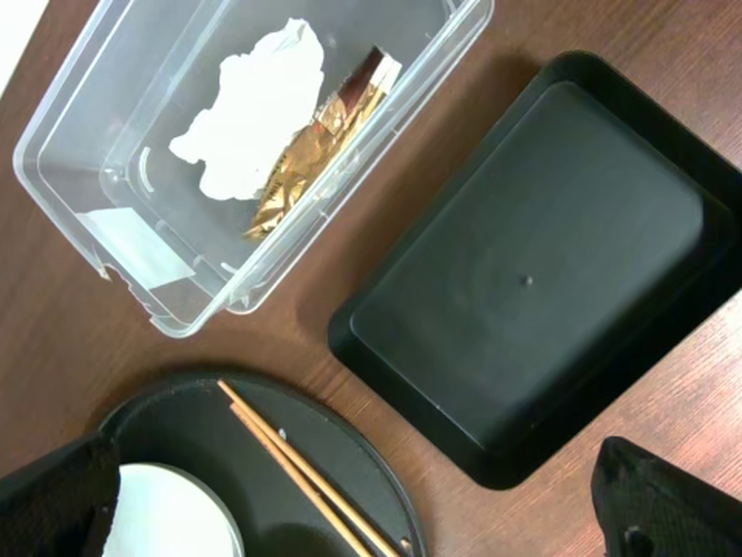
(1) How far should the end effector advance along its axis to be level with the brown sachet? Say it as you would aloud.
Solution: Thirty-one centimetres.
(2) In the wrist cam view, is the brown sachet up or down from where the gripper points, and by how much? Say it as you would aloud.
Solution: Three centimetres up.
